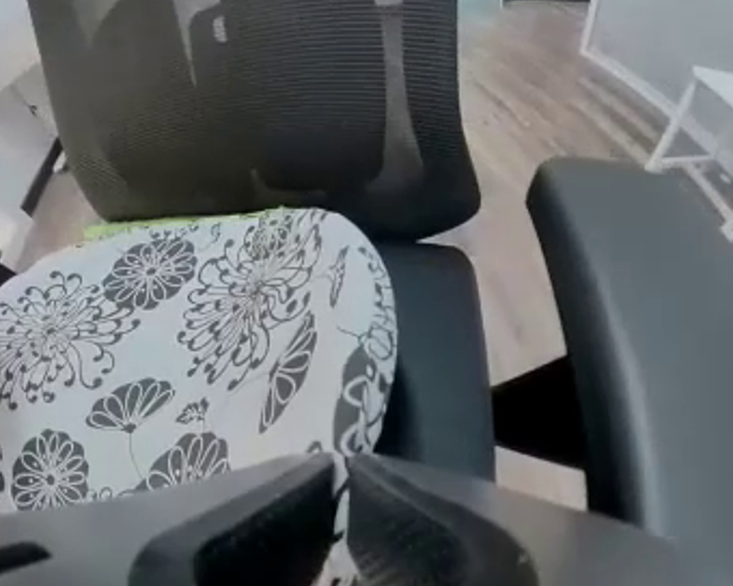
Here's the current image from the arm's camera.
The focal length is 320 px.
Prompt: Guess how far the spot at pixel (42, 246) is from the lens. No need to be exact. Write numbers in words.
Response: one thousand one hundred forty-six millimetres

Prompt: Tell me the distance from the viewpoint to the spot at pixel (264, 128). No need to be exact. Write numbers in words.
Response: two hundred seventy-nine millimetres

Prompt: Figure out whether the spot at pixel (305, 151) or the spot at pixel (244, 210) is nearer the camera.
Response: the spot at pixel (305, 151)

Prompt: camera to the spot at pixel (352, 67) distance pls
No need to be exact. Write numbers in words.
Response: two hundred thirty-six millimetres

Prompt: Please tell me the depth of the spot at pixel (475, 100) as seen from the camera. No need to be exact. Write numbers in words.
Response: one thousand two hundred forty millimetres

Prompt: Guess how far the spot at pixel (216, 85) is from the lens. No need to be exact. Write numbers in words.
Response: two hundred fifty-three millimetres

